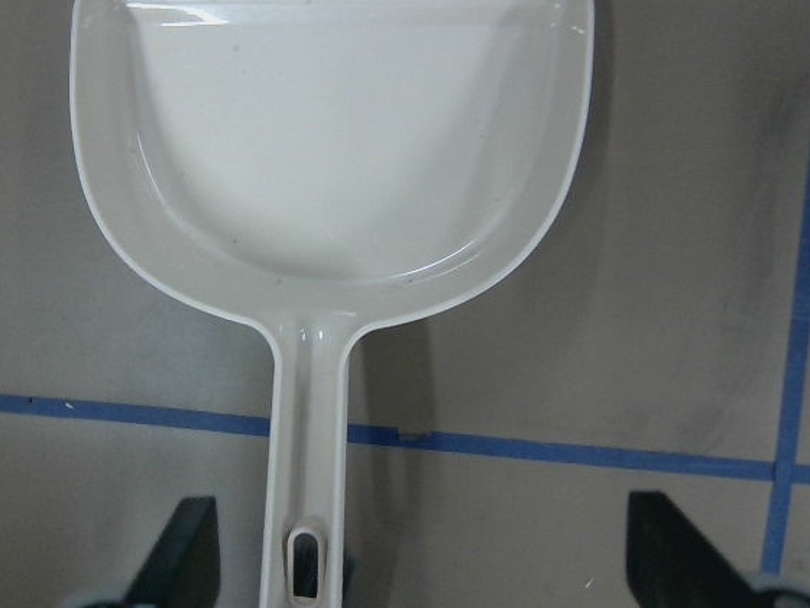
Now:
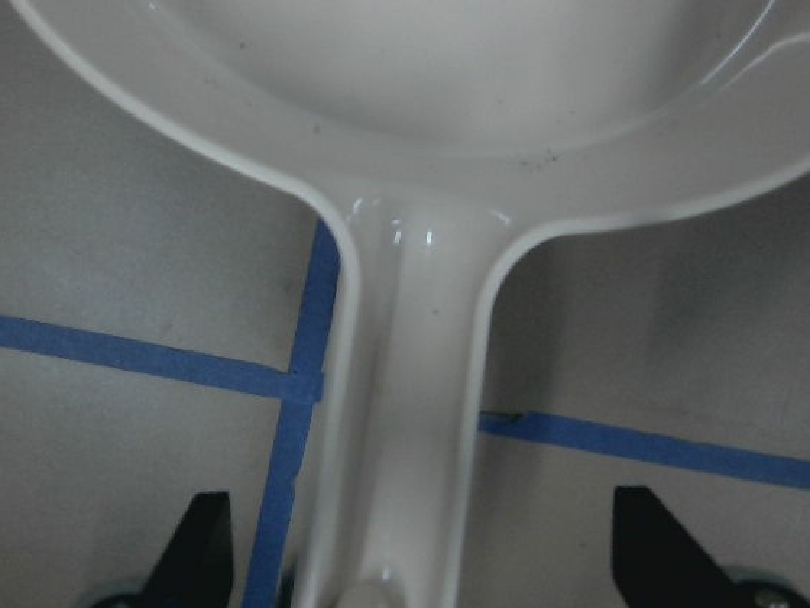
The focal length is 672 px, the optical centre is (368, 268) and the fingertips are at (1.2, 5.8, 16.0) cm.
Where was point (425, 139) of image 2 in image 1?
[339, 279]
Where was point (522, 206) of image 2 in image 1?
[368, 314]
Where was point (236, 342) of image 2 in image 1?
[251, 406]
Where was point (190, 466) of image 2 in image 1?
[233, 486]
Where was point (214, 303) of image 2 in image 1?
[237, 384]
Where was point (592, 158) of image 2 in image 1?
[428, 279]
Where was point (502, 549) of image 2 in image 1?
[430, 524]
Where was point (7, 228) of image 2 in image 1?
[119, 353]
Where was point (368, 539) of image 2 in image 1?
[306, 497]
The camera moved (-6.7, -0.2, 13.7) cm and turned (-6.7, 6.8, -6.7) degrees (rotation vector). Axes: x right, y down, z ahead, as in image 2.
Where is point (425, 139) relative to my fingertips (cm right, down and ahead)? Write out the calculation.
Match in image 1: (339, 279)
Lens distortion: small
Corrected for the turn = (339, 279) rotated by (6.7, -6.8, 6.7) degrees = (262, 192)
Parallax in x = 262 − 425 = -163 px
Pixels from centre = 262 − 368 = -106 px
Depth = (focal length × move right − pixels from centre × move ahead) / parallax = (672 × (-6.7) − (-106) × 13.7) / (-163) = (-4502.4 − (-1452.2)) / (-163) = -3050.2 / (-163) = 18.7 cm
Right of the camera = (x − centre x) × depth / focal length = (425 − 368) × 18.7 / 672 = 1.6 cm
Down from the camera = (y − centre y) × depth / focal length = (139 − 268) × 18.7 / 672 = -3.6 cm
From the fingertips = (right, down, depth) − fingertips = (1.6, -3.6, 18.7) − (1.2, 5.8, 16.0) = (0.4, -9.4, 2.7) cm
Is that point where the fingertips would close? no
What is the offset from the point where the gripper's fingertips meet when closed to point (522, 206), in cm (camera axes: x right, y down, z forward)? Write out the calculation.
Match in image 1: (368, 314)
Lens distortion: small
Corrected for the turn = (368, 314) rotated by (6.7, -6.8, 6.7) degrees = (287, 230)
Parallax in x = 287 − 522 = -235 px
Pixels from centre = 287 − 368 = -81 px
Depth = (focal length × move right − pixels from centre × move ahead) / parallax = (672 × (-6.7) − (-81) × 13.7) / (-235) = (-4502.4 − (-1109.7)) / (-235) = -3392.7 / (-235) = 14.4 cm
Right of the camera = (x − centre x) × depth / focal length = (522 − 368) × 14.4 / 672 = 3.3 cm
Down from the camera = (y − centre y) × depth / focal length = (206 − 268) × 14.4 / 672 = -1.3 cm
From the fingertips = (right, down, depth) − fingertips = (3.3, -1.3, 14.4) − (1.2, 5.8, 16.0) = (2.1, -7.1, -1.6) cm
Is that point where the fingertips would close? no
